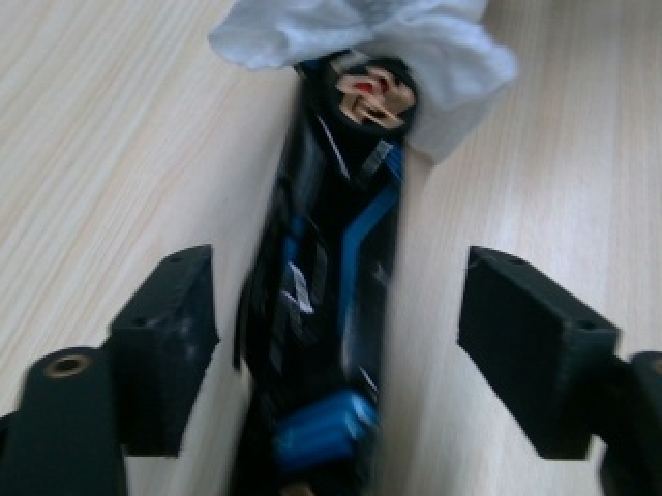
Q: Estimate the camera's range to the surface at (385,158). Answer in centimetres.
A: 9.5 centimetres.
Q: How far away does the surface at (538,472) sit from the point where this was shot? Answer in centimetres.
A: 13.1 centimetres.
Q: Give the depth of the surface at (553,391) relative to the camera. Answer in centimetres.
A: 7.1 centimetres.
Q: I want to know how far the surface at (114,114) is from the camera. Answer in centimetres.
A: 18.6 centimetres.
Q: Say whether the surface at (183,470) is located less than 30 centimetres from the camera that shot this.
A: Yes.
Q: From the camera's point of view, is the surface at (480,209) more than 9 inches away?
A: No.
